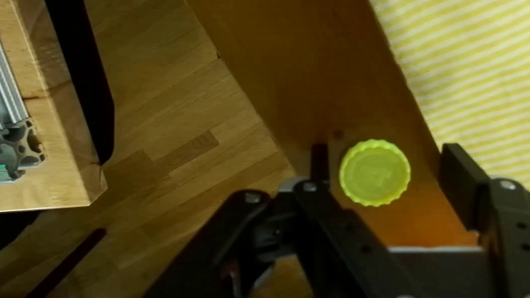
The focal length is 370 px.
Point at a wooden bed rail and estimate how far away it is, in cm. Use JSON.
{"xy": [308, 51], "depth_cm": 15.2}
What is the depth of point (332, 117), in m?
0.16
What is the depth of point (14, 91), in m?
0.27
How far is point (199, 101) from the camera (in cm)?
109.6
